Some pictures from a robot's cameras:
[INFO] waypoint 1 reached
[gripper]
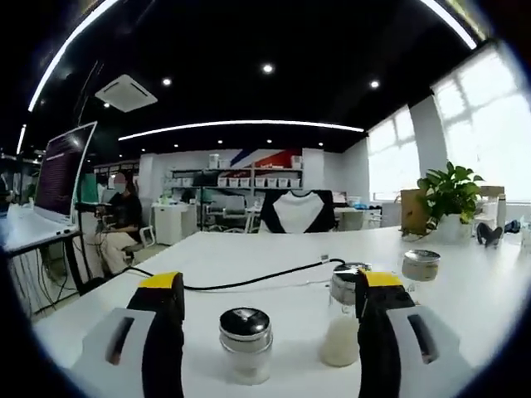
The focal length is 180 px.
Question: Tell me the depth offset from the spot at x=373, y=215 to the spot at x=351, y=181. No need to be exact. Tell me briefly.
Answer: 7ft more distance.

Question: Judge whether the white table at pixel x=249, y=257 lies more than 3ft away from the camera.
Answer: No.

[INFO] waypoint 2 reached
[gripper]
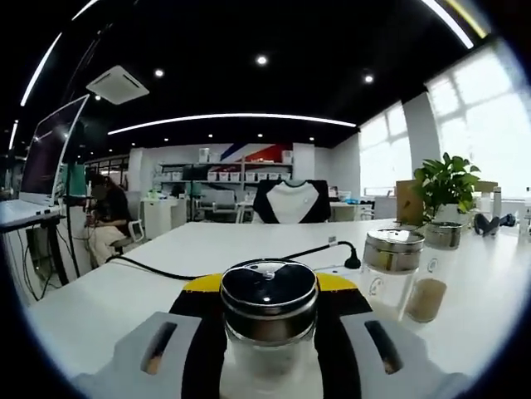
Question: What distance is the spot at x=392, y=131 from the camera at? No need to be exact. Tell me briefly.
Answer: It's about 8ft away.

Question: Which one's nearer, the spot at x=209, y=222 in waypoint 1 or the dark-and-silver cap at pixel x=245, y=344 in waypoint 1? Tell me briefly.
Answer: The dark-and-silver cap at pixel x=245, y=344 in waypoint 1.

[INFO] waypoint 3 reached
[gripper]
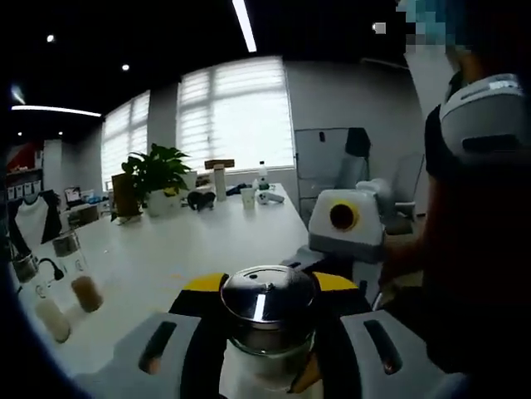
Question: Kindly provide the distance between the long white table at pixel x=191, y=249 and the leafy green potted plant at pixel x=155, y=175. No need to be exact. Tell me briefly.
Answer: Just about 2ft.

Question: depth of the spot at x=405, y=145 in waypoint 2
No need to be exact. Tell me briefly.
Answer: I'd estimate 8ft.

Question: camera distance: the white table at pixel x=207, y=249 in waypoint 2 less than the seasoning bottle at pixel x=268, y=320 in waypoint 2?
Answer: No.

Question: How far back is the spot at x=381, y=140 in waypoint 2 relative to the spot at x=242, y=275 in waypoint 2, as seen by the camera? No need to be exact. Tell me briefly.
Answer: It's 9ft farther away.

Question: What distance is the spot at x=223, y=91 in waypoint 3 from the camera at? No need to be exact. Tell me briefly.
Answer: Roughly 7ft from the viewpoint.

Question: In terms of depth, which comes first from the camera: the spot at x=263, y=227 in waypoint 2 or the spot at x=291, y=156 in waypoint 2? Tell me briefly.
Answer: Going with the spot at x=263, y=227 in waypoint 2.

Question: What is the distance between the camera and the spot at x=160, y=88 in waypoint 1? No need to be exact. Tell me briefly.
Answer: 7ft from the camera.

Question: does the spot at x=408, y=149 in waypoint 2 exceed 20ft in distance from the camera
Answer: No.

